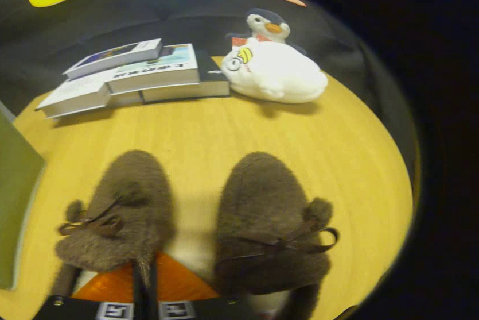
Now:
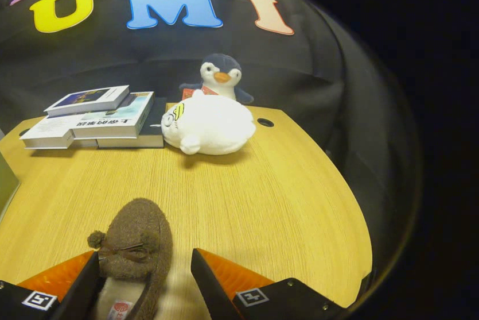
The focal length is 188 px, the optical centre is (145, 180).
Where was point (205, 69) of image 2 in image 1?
[253, 20]
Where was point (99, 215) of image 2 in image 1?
[180, 185]
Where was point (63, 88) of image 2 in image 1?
[79, 55]
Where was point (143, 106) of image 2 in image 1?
[192, 53]
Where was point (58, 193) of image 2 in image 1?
[106, 163]
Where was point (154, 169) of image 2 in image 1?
[231, 120]
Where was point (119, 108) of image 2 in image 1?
[161, 57]
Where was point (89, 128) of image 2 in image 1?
[133, 77]
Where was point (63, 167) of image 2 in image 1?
[103, 131]
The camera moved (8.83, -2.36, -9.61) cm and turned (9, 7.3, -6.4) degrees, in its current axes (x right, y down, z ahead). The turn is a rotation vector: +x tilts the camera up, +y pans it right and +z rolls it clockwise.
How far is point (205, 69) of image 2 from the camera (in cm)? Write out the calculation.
Same point in image 1: (253, 20)
Lens distortion: too large to triangulate
Depth by eye ≈ 34.9 cm
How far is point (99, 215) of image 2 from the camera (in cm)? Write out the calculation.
Same point in image 1: (180, 185)
Lens distortion: too large to triangulate
Depth by eye ≈ 30.8 cm
